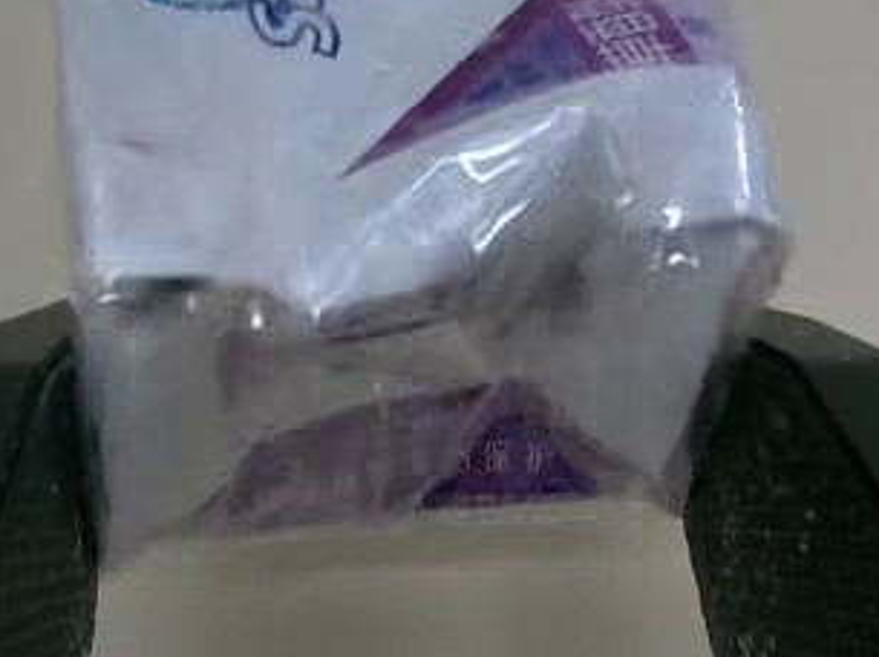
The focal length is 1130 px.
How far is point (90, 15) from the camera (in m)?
0.088
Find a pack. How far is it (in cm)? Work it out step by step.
Location: (378, 44)
Opposite edges: (62, 72), (729, 17)
Size in the image = sqrt((729 - 62)^2 + (72 - 17)^2) = 669 px
Physical size ≈ 5.3 cm
Distance = focal length * physical size / size in the image = 1130 * 5.3 / 669 = 9.0 cm
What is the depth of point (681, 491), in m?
0.091
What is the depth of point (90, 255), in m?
0.075
